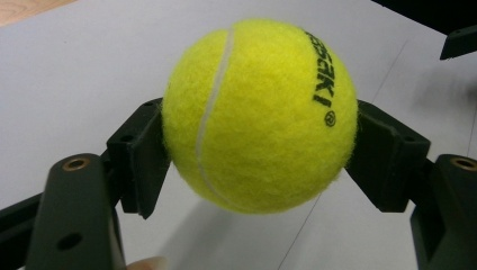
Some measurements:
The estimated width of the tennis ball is six centimetres.
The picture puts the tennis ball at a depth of six centimetres.
